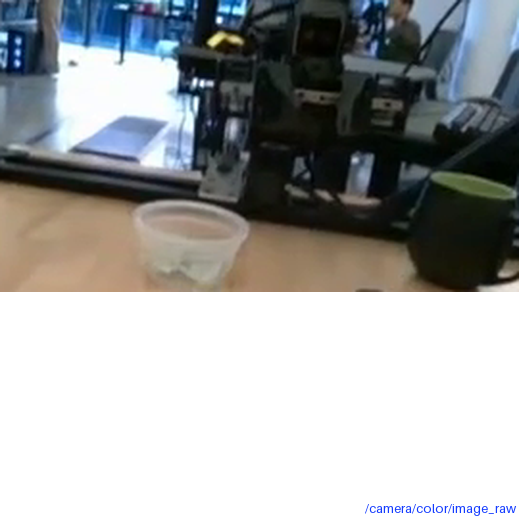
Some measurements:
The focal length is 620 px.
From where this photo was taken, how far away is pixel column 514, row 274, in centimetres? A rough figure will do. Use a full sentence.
In camera coordinates, pixel column 514, row 274 has a depth of 65 centimeters.
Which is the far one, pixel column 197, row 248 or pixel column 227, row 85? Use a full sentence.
Of pixel column 197, row 248 and pixel column 227, row 85, the one with the larger depth is pixel column 227, row 85.
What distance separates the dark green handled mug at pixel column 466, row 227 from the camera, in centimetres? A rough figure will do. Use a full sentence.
The picture puts the dark green handled mug at pixel column 466, row 227 at a depth of 63 centimeters.
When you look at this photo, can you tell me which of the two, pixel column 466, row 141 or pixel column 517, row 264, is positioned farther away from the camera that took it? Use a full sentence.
In this photo, of pixel column 466, row 141 and pixel column 517, row 264, the more distant one is pixel column 466, row 141.
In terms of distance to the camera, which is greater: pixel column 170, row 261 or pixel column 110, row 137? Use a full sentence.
Of pixel column 170, row 261 and pixel column 110, row 137, the more remote from the camera is pixel column 110, row 137.
